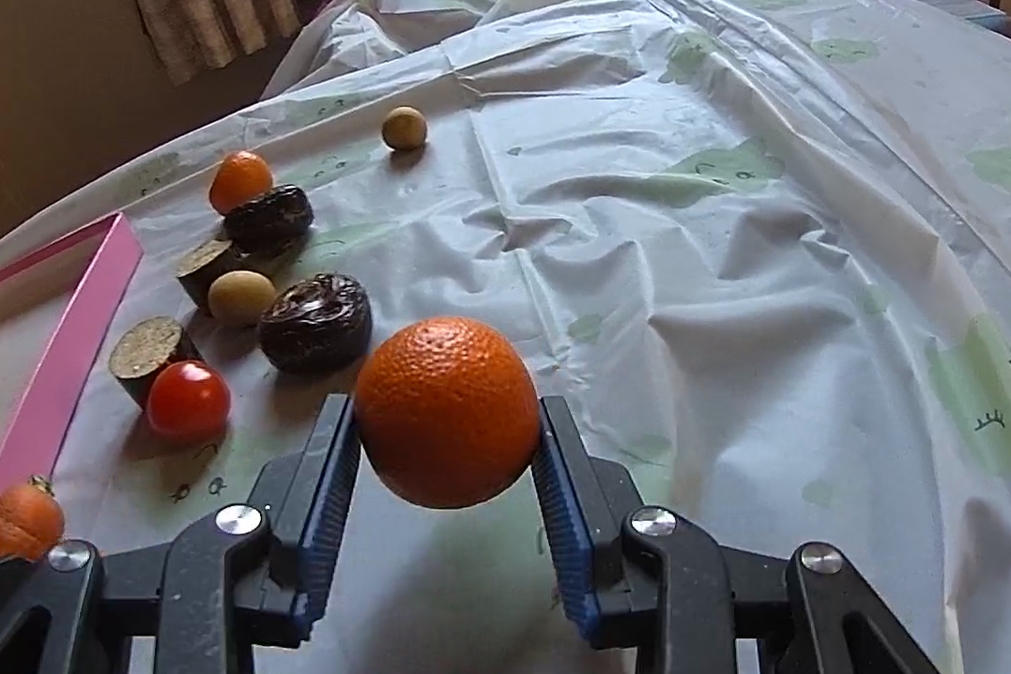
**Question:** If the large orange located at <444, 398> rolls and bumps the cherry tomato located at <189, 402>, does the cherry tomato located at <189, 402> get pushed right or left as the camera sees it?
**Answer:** left

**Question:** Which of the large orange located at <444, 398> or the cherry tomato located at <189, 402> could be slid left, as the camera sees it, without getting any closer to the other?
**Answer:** the cherry tomato

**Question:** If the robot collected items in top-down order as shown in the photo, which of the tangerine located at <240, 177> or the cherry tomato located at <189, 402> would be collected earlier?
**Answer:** the tangerine

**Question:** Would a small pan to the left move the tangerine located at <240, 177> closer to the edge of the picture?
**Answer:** no

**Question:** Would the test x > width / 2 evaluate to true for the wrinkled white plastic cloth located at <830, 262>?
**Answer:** yes

